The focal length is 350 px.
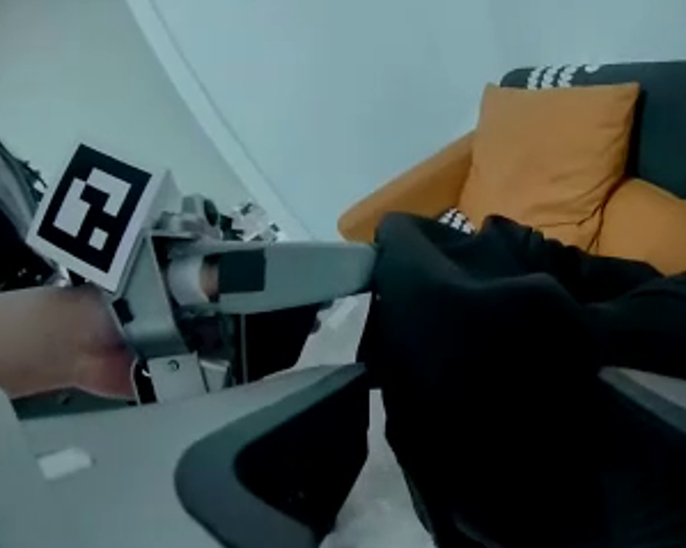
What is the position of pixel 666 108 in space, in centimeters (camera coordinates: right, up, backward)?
(45.4, 23.3, -31.4)

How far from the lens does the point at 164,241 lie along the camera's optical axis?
198mm

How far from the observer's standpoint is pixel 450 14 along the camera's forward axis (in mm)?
875

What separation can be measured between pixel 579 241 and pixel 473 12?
0.741 m

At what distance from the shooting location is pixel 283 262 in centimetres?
19.7

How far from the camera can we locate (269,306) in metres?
0.199

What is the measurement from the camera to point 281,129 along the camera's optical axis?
161.8cm

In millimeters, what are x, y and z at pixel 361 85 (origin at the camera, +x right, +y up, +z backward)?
(39, 842, -1462)

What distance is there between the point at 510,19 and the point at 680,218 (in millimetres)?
644

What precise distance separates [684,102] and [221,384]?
1.986ft

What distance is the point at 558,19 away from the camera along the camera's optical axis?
480 mm

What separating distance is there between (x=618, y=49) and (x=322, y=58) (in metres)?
1.308

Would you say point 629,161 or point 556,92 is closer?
point 629,161

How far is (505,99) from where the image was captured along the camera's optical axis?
2.254 feet

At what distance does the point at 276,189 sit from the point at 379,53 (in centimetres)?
82.5

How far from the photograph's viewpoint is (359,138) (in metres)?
1.603

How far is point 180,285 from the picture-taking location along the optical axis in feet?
0.638

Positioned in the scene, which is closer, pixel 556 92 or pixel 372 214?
pixel 556 92

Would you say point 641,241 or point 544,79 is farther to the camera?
point 544,79

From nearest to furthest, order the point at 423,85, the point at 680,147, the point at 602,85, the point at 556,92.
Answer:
the point at 680,147 → the point at 602,85 → the point at 556,92 → the point at 423,85

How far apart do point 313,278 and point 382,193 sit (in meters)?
0.869

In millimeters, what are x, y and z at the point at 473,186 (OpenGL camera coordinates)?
(331, 225, -839)

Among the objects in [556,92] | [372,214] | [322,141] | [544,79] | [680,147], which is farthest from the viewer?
[322,141]
